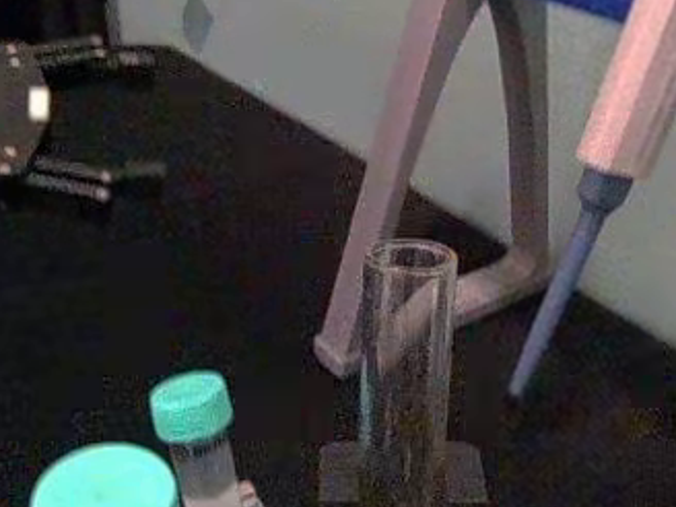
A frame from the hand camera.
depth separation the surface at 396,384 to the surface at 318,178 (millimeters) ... 480
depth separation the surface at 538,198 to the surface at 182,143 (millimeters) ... 203
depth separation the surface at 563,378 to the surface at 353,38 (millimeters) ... 196
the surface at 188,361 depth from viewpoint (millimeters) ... 429
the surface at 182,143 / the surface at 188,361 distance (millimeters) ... 285
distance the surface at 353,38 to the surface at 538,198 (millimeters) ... 234
